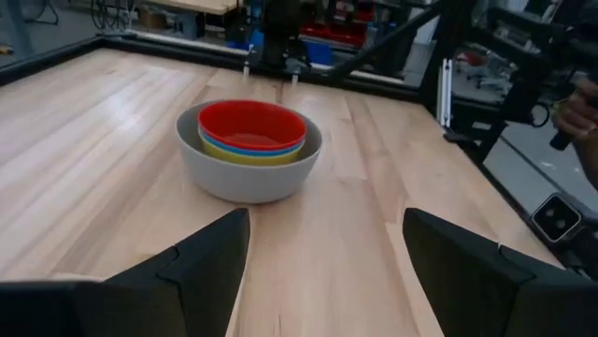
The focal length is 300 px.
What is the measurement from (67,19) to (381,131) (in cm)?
404.2

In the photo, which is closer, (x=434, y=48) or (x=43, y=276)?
(x=43, y=276)

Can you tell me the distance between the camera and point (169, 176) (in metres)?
0.325

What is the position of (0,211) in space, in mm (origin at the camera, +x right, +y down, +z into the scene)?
(-249, 33, 248)

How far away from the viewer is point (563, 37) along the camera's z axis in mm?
630

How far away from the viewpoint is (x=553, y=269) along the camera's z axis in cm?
6.4

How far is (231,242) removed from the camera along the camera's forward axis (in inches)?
3.38

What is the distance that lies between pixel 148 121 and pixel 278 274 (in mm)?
295

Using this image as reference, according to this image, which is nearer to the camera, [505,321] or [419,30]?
[505,321]

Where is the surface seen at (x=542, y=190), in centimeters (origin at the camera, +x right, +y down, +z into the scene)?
(170.9, 13.4, 212.5)

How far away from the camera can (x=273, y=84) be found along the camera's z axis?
620 mm

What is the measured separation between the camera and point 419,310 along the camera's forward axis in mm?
246

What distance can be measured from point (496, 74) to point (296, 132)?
440.5 cm

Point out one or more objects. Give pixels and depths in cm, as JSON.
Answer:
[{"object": "red bowl", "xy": [249, 126], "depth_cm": 36.1}]

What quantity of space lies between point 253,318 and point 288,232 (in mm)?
91

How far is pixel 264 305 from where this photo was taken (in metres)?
0.224

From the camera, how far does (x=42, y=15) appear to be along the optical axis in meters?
3.049

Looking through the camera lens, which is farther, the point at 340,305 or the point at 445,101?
the point at 445,101
